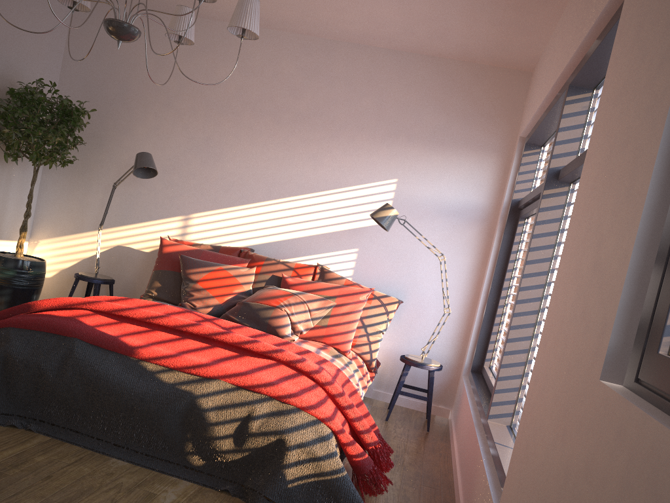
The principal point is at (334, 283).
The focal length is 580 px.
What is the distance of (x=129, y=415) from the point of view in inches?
110

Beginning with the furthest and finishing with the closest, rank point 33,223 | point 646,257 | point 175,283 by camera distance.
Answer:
point 33,223, point 175,283, point 646,257

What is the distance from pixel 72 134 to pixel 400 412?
355 cm

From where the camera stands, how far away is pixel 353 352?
440 cm

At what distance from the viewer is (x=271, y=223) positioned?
5080 mm

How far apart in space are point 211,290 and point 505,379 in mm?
2226

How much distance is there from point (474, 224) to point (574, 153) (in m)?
1.78

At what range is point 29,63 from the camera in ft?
16.4

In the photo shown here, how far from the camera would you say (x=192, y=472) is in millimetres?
2743

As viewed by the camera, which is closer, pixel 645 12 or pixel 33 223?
pixel 645 12

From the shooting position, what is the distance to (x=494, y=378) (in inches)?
160

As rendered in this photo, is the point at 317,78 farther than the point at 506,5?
Yes

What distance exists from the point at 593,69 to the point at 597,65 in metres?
0.06

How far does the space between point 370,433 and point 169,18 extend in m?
4.19

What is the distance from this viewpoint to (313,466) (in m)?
2.61

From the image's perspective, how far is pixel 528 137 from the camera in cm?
431

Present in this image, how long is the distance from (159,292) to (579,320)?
11.4ft

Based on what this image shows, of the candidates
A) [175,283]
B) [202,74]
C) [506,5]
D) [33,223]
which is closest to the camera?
[506,5]

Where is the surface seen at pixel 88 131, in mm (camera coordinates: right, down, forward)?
(-2274, -1397, 5348)

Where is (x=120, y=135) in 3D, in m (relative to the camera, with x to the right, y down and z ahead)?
(-1.96, -1.35, 5.30)

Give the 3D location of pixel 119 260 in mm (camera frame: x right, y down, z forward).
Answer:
(-1986, -212, 5337)

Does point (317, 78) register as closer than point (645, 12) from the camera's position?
No

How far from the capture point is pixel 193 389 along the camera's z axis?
279cm
